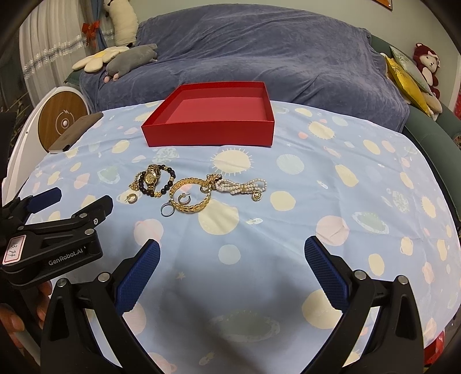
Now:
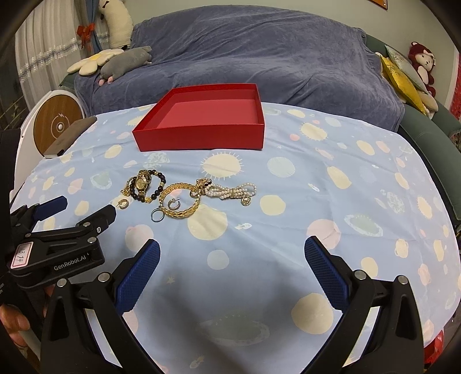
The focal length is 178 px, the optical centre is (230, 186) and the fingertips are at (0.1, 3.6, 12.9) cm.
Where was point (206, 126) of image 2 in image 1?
[217, 122]
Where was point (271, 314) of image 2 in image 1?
[282, 309]
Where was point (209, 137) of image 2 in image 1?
[219, 133]
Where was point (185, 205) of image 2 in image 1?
[195, 200]
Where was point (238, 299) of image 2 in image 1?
[249, 295]
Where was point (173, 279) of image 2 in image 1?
[184, 274]
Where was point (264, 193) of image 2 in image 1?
[275, 189]
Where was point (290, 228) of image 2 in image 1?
[300, 224]
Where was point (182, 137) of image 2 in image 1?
[192, 132]
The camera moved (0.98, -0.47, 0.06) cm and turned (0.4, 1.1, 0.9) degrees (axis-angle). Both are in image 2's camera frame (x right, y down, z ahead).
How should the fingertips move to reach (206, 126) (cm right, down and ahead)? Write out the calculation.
In image 1: (217, 122)
Lens distortion: small
With the camera's turn undone = (217, 122) rotated by (-0.4, -1.1, -0.9) degrees = (213, 124)
Shift in x = 213 - 206 = 7 px, too small to triangulate
Depth ≈ 27.0 cm
Right of the camera ≈ -3.8 cm
Down from the camera ≈ -9.7 cm
From the fingertips = (right, down, depth) - fingertips = (-3.8, -9.7, 27.0) - (0.1, 3.6, 12.9) = (-3.9, -13.3, 14.1) cm
Would the fingertips close on that exact spot? no
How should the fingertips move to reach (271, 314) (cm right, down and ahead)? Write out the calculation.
In image 1: (282, 309)
Lens distortion: too large to triangulate
Depth ≈ 14.0 cm
Right of the camera ≈ 4.1 cm
Down from the camera ≈ 12.7 cm
From the fingertips = (right, down, depth) - fingertips = (4.1, 12.7, 14.0) - (0.1, 3.6, 12.9) = (4.0, 9.1, 1.1) cm
Would the fingertips close on that exact spot? no
